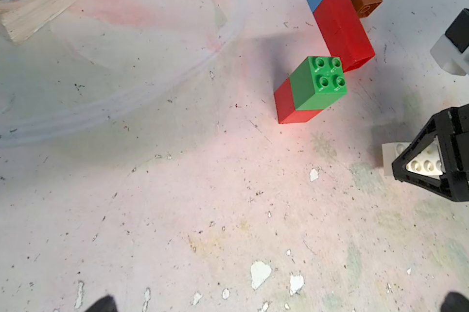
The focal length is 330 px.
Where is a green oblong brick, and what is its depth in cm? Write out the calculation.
Location: (317, 79)
Opposite edges: (291, 86), (345, 78)
Apparent size = √((345 − 291)² + (86 − 78)²) = 55 px
Real size ≈ 4.8 cm
Distance from the camera = focal length × real size / apparent size = 330 × 4.8 / 55 = 28.8 cm
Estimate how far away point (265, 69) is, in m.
0.339
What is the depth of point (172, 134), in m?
0.285
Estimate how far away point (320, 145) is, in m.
0.337
